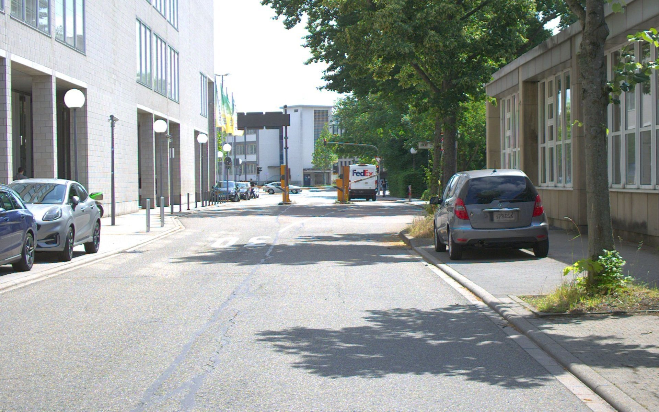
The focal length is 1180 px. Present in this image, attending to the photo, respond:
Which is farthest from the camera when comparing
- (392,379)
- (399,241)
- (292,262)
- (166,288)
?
(399,241)

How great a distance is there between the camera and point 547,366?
376 inches

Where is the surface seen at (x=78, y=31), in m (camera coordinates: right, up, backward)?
(-8.33, 5.67, -39.40)

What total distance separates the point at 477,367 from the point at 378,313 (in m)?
3.61

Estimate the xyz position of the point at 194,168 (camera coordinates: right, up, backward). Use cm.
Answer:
(-805, 204, -7121)

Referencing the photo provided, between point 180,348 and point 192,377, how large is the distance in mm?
1643

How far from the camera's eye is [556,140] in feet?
111

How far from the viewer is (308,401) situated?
7.97 metres

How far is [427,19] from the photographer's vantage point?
2490 centimetres

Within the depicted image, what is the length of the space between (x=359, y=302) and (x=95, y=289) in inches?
163

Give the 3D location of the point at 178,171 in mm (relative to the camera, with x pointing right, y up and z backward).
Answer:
(-8113, 1650, -64334)

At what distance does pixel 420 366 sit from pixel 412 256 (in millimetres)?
13242

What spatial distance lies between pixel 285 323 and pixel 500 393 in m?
4.16

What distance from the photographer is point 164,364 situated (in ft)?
31.5

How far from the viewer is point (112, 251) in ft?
82.5

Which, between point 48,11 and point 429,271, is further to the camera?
point 48,11

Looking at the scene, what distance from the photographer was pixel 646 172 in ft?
78.4

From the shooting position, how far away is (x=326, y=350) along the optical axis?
10.3 metres

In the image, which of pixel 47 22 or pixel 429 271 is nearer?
pixel 429 271

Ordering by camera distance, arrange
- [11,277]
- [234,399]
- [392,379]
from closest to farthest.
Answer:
1. [234,399]
2. [392,379]
3. [11,277]

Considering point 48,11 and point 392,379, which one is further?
point 48,11

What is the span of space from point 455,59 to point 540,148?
1000 centimetres

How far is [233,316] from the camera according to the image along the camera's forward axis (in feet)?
42.5
